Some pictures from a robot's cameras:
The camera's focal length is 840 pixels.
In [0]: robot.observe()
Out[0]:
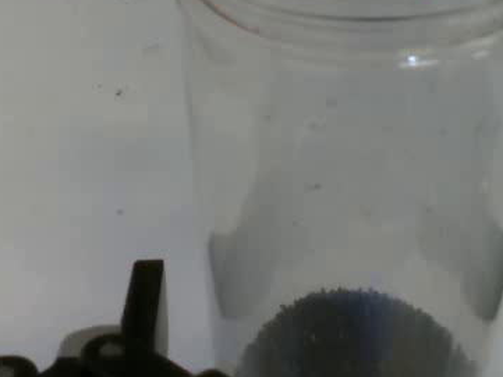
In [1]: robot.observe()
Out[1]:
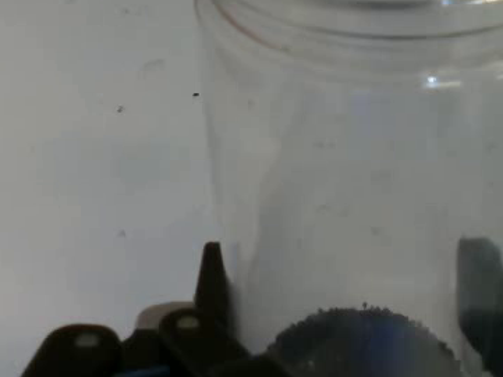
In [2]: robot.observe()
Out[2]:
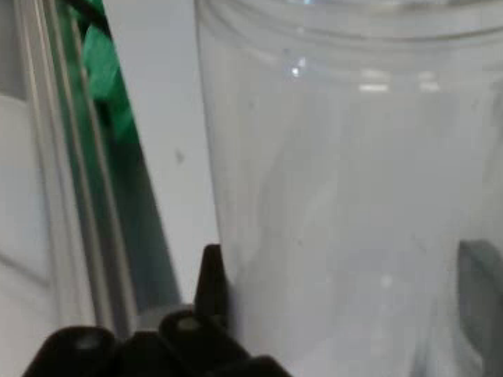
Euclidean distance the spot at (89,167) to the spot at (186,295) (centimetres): 29
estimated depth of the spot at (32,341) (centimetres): 76
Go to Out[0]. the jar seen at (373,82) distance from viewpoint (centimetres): 12
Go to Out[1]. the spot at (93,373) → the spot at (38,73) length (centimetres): 31
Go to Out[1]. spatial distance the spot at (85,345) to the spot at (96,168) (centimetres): 23
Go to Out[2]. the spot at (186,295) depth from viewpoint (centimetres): 61
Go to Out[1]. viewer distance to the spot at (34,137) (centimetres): 38
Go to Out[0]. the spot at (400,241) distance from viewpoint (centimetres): 15
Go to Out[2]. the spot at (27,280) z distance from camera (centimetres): 80
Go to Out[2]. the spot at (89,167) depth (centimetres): 86
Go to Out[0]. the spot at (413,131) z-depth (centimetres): 13
